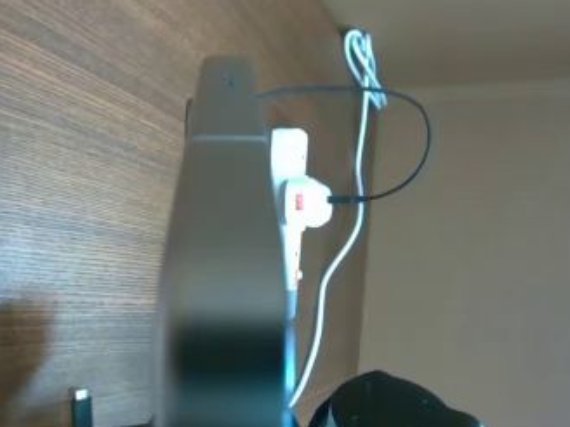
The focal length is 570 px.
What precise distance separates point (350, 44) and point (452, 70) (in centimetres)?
19.9

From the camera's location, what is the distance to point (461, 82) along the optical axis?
38.04 inches

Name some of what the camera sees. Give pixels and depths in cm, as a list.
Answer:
- socket (294, 205): 57.0 cm
- phone (225, 311): 5.5 cm

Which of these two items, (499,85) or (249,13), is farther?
(499,85)

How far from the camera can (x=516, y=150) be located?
934mm

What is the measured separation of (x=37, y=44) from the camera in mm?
304

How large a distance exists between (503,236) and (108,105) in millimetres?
722

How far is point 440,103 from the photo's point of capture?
991 mm

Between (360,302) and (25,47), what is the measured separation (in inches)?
29.67

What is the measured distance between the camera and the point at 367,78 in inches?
34.50

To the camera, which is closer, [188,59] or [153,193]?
[153,193]

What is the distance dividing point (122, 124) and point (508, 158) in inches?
28.59

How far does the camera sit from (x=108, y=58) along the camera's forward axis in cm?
36.0

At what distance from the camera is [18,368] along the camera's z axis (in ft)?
0.981

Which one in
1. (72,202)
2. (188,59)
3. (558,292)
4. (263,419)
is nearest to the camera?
(263,419)

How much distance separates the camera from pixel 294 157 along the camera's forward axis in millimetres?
597

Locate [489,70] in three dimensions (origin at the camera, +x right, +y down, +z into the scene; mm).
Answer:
(313, -222, 916)

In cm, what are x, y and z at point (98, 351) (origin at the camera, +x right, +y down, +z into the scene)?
(-12.4, 9.2, 36.1)
